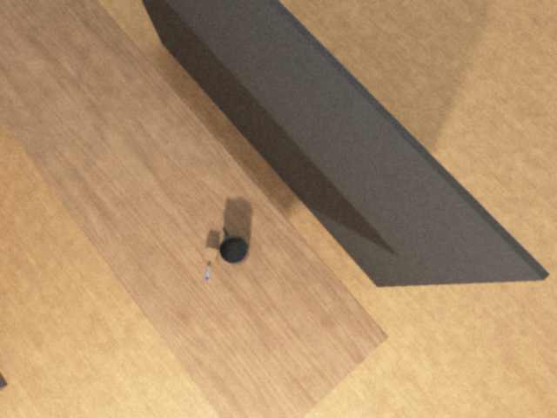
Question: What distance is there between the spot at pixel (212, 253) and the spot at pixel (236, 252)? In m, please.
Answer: 0.08

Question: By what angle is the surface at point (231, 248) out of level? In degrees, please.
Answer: 0

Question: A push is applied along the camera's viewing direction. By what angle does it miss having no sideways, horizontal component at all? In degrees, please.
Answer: 13

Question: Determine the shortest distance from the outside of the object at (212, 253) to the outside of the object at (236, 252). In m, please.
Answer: 0.01

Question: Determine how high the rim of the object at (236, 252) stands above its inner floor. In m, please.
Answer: 0.07

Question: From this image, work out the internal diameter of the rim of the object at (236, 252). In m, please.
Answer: 0.08

